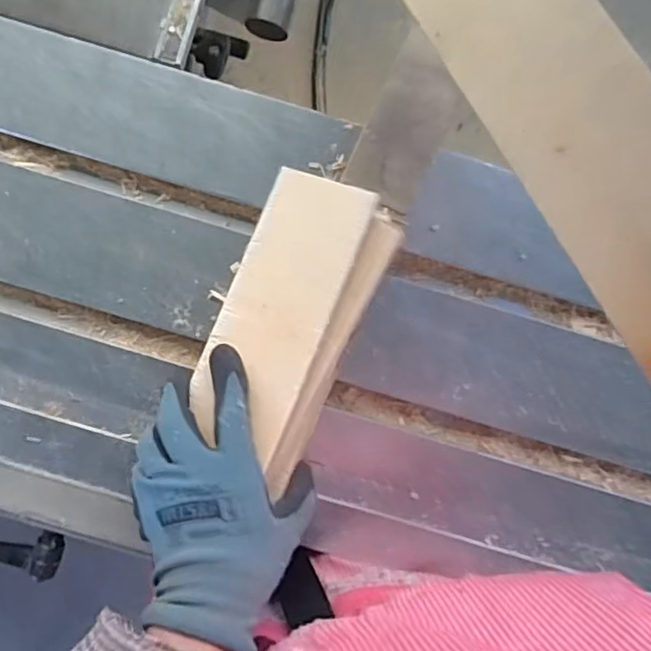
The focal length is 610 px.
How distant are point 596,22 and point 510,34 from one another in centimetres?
4.2

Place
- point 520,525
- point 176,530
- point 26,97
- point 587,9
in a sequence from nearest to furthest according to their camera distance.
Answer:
point 587,9
point 176,530
point 26,97
point 520,525

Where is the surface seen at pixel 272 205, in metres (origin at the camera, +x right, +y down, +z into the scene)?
(-0.038, -0.085, 0.411)

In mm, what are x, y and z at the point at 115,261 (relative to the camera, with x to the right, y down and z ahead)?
(-160, -50, 439)

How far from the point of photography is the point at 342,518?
0.471m

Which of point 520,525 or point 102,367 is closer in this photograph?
point 102,367

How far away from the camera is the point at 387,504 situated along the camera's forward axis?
1.574 feet

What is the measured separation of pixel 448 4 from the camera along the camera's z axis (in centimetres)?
34.4

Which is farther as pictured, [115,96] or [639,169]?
[115,96]

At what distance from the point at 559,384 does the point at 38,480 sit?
396 millimetres

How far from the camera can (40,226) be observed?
0.428 meters

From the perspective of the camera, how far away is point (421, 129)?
45.8 cm

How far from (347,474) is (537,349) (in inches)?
6.80

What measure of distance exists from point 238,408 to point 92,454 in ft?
0.476

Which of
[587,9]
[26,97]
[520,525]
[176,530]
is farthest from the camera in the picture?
[520,525]

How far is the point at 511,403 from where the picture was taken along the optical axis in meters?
0.491

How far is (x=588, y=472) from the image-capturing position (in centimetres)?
51.1

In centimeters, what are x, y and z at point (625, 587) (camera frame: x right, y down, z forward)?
(14.2, 12.4, 33.4)

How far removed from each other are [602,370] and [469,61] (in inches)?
10.38

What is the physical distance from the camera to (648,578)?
510mm

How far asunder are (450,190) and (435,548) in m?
0.267

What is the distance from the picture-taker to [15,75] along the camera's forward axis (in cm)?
41.9
